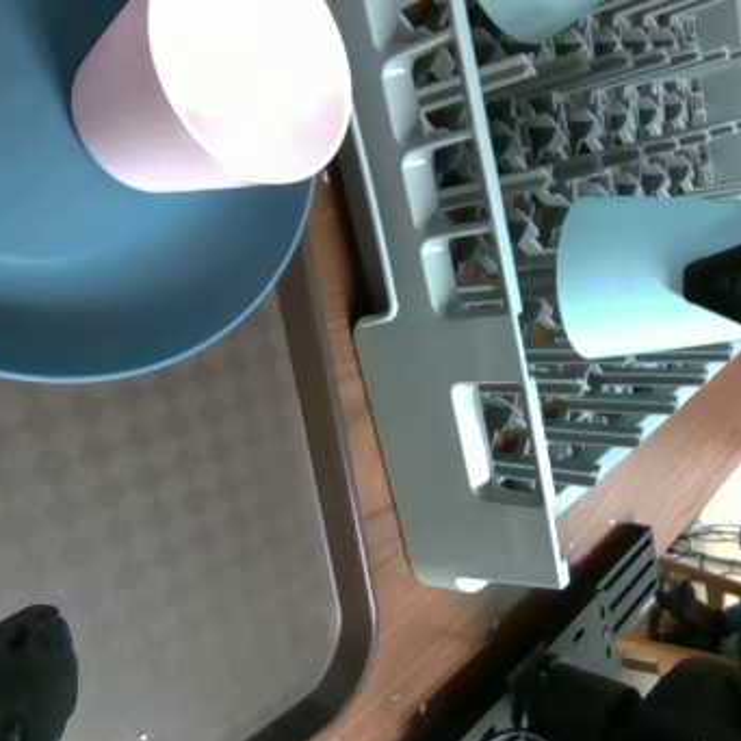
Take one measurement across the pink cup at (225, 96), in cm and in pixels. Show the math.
Actual size: about 9.8 cm
Opposite edges: (72, 96), (349, 96)
Size in pixels = 349 - 72 = 277 px
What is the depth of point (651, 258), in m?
0.300
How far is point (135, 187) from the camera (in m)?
0.275
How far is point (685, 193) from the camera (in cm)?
64.0
